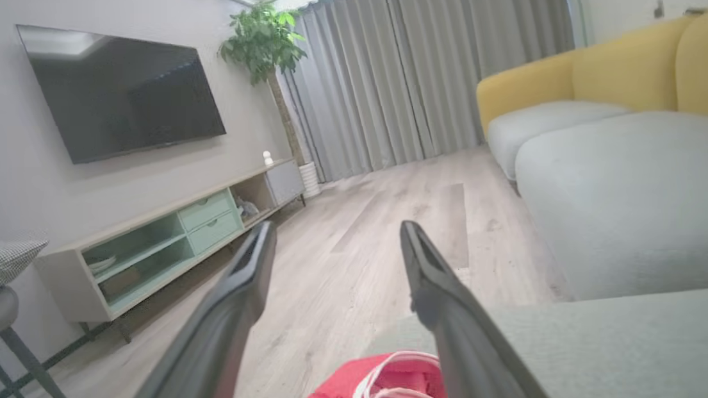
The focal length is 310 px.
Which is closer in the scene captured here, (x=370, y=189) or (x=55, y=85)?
(x=55, y=85)

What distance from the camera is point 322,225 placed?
2.292 m

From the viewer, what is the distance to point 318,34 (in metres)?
3.637

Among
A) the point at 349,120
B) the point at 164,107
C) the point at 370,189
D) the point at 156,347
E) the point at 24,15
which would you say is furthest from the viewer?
the point at 349,120

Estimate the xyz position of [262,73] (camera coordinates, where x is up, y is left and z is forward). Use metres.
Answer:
(1.299, 0.946, 3.199)

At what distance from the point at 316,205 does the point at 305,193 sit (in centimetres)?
43.5

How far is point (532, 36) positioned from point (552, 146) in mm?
2550

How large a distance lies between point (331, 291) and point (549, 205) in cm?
87.4

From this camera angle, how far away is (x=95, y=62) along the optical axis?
5.545 feet

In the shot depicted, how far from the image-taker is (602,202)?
669 mm

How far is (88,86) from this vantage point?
5.353ft

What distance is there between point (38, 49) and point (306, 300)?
6.019 ft

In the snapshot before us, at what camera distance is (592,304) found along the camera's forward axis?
1.216 ft

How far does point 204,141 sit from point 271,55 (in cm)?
116.9

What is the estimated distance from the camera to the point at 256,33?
284.4 centimetres

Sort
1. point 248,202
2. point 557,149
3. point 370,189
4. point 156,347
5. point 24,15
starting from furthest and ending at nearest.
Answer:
point 370,189 → point 248,202 → point 24,15 → point 156,347 → point 557,149

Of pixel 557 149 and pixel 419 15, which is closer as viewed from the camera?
pixel 557 149

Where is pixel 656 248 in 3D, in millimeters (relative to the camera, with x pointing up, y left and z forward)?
(-78, -480, 502)

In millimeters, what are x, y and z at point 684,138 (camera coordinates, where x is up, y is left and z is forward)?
(156, -844, 807)

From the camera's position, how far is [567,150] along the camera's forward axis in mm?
1062

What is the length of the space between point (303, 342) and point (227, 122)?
2.299 meters

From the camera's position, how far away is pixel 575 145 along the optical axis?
1079mm

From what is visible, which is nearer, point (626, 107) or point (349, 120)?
point (626, 107)
